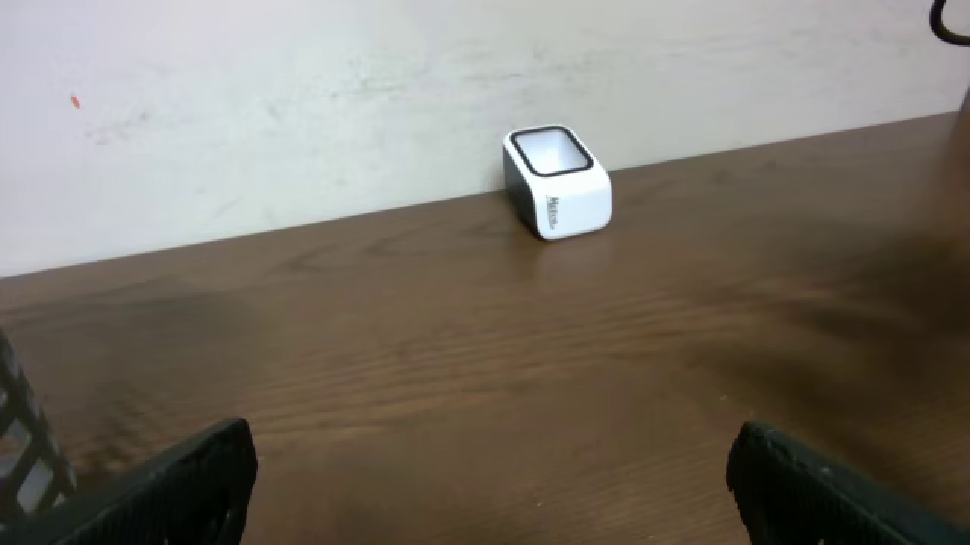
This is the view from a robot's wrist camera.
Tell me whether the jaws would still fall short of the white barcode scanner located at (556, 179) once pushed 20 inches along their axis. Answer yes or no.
no

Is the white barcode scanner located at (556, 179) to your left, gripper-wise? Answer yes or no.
no

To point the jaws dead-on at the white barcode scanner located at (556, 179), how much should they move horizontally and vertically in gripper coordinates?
right 2.7 inches, then down 2.4 inches

